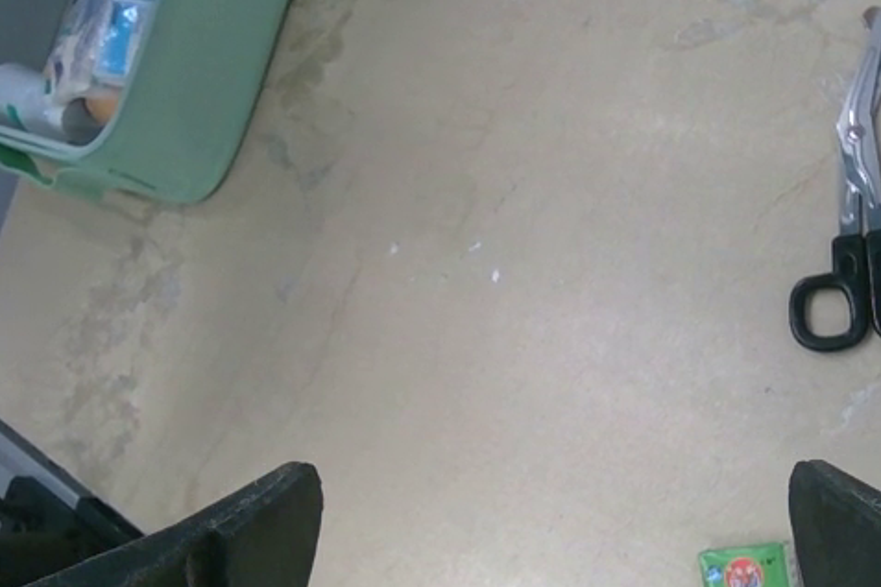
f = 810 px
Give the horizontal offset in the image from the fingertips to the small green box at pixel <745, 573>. About 7.4 centimetres to the right.
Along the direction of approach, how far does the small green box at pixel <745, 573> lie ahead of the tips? That'd be 6.0 centimetres.
